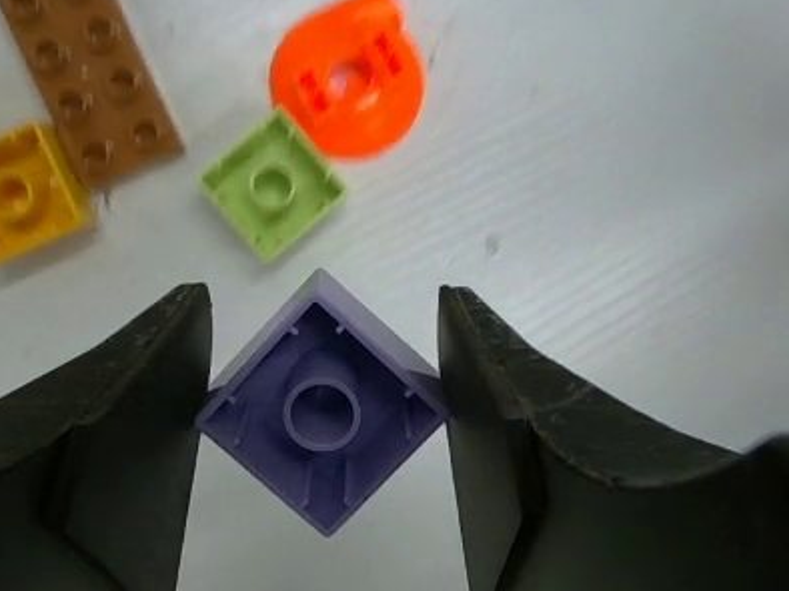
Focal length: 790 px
### A curtain is lowered over the photo from its top edge. Which of the purple brick near x=327, y=401 or the lime square lego near x=273, y=185 gets covered first?
the lime square lego

### Which direction should the purple brick near x=327, y=401 be pushed, toward the camera or away from the camera, so it ends up the same distance from the lens as the lime square lego near x=273, y=185?
away from the camera

